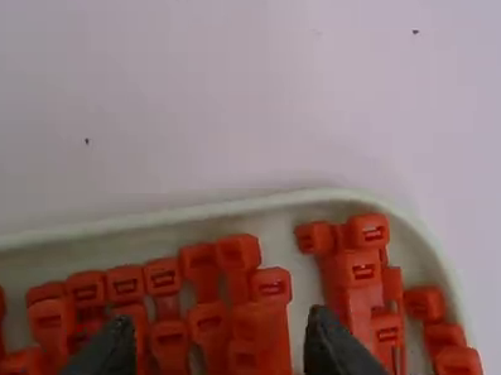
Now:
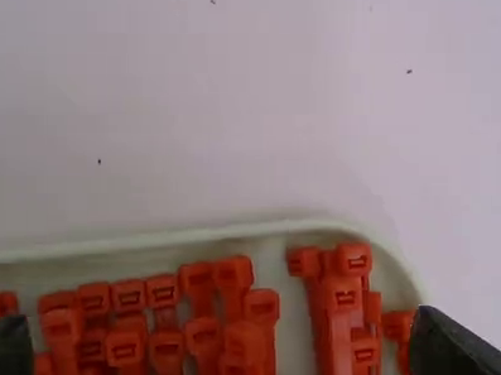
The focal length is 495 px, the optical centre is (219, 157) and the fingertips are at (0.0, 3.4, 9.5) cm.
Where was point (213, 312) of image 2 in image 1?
[219, 295]
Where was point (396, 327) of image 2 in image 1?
[421, 305]
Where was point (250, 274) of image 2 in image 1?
[257, 253]
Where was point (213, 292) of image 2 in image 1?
[218, 274]
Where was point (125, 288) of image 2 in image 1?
[121, 275]
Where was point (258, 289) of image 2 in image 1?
[266, 269]
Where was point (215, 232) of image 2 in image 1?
[214, 210]
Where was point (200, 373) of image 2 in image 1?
[207, 363]
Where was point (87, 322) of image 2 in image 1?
[80, 313]
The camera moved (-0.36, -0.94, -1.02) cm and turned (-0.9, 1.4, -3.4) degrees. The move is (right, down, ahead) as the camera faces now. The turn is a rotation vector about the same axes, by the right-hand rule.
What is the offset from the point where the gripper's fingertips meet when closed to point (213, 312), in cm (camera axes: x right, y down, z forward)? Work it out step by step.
Same point in image 1: (219, 295)
Lens distortion: small
With the camera's turn undone = (219, 295) rotated by (0.9, -1.4, 3.4) degrees = (199, 286)
Shift in y = 286 - 312 = -26 px
Pixels from centre = 286 - 157 = 129 px
Depth = (focal length * move down - pixels from centre * move ahead) / shift = (495 * (-0.94) - 129 * (-1.02)) / (-26) = (-465.3 - (-131.58)) / (-26) = -333.72 / (-26) = 12.8 cm
Right of the camera = (x - centre x) * depth / focal length = (213 - 219) * 12.8 / 495 = -0.2 cm
Down from the camera = (y - centre y) * depth / focal length = (312 - 157) * 12.8 / 495 = 4.0 cm
Offset = (right, down, depth) - fingertips = (-0.2, 4.0, 12.8) - (0.0, 3.4, 9.5) = (-0.2, 0.6, 3.3) cm
Is that point where the fingertips would close? no
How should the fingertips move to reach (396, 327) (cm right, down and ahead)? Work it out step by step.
Same point in image 1: (421, 305)
Lens distortion: small
With the camera's turn undone = (421, 305) rotated by (0.9, -1.4, 3.4) degrees = (397, 306)
Shift in y = 306 - 327 = -21 px
Pixels from centre = 306 - 157 = 149 px
Depth = (focal length * move down - pixels from centre * move ahead) / shift = (495 * (-0.94) - 149 * (-1.02)) / (-21) = (-465.3 - (-151.98)) / (-21) = -313.32 / (-21) = 14.9 cm
Right of the camera = (x - centre x) * depth / focal length = (396 - 219) * 14.9 / 495 = 5.3 cm
Down from the camera = (y - centre y) * depth / focal length = (327 - 157) * 14.9 / 495 = 5.1 cm
Offset = (right, down, depth) - fingertips = (5.3, 5.1, 14.9) - (0.0, 3.4, 9.5) = (5.3, 1.7, 5.4) cm
Is that point where the fingertips would close? no
